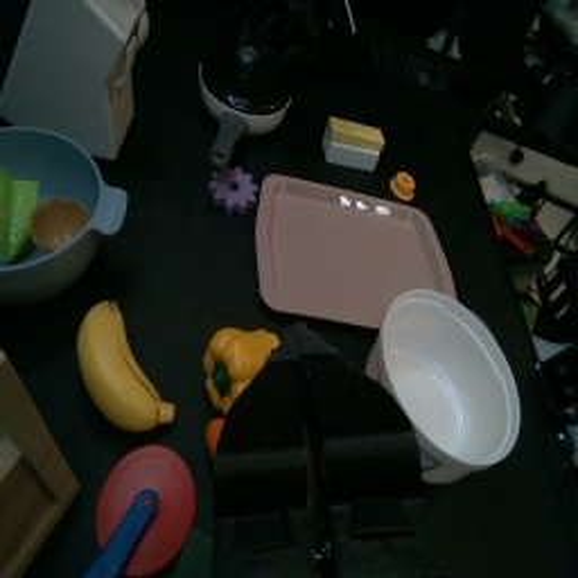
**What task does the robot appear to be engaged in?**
The robot appears to be handling or sorting toy food and kitchen items on a table.

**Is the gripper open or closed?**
The gripper appears to be closed or nearly closed, with only a narrow gap between its fingers.

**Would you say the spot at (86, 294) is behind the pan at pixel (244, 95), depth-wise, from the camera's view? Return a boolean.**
false

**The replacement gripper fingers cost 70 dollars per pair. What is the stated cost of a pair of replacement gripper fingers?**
70 dollars

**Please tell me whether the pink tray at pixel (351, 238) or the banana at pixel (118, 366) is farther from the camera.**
pink tray

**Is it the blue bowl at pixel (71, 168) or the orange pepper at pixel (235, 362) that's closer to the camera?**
orange pepper

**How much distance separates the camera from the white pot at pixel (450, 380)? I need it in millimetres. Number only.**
333

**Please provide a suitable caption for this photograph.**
A black gripper reaches over a dark table holding toy food, containers and a pink tray.

